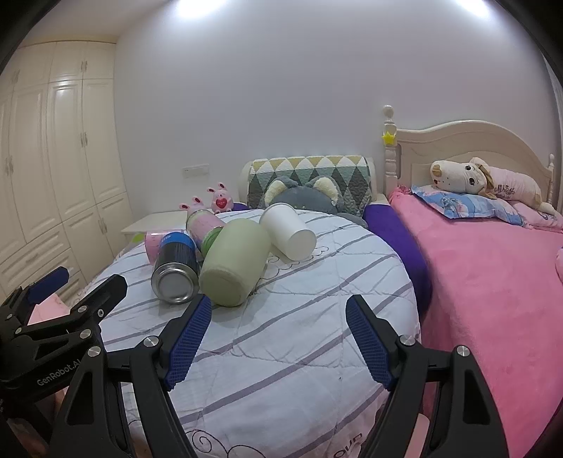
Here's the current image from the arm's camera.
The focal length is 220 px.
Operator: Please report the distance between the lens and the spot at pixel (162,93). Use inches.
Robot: 46.8
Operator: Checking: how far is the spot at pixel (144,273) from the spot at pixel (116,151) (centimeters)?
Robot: 198.0
